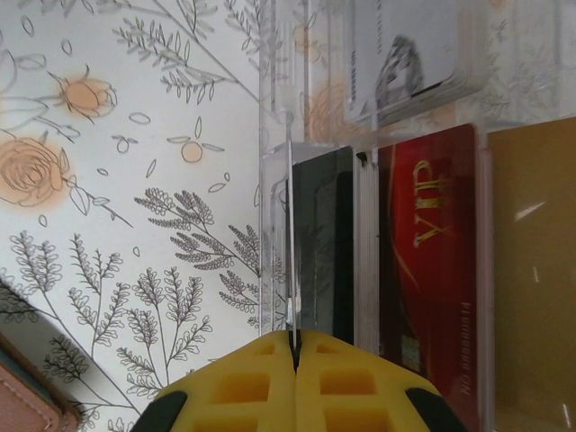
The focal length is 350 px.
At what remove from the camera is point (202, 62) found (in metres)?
0.158

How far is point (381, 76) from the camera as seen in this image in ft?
0.398

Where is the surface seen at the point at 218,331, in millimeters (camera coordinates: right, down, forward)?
(-32, 52, 157)

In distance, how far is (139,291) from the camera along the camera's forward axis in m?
0.149

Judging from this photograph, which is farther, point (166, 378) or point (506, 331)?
point (166, 378)

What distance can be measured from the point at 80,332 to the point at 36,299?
2.2cm

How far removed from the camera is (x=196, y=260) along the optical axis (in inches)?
6.10

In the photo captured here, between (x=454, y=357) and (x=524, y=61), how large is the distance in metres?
0.193

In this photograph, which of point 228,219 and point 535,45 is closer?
point 228,219

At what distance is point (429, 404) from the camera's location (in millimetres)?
58

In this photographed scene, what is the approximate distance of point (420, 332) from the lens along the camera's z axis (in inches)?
4.20

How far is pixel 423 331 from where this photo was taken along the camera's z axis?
106 mm

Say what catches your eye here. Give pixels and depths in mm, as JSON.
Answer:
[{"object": "red VIP card", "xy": [427, 271], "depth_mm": 106}, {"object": "gold card", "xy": [531, 271], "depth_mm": 92}]

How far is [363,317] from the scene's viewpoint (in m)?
0.109

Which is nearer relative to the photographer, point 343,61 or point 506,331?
point 506,331

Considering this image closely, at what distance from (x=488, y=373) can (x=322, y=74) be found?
0.466 ft

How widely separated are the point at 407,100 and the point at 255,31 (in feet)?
0.296

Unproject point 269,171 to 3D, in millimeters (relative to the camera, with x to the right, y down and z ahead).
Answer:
(-10, -21, 164)
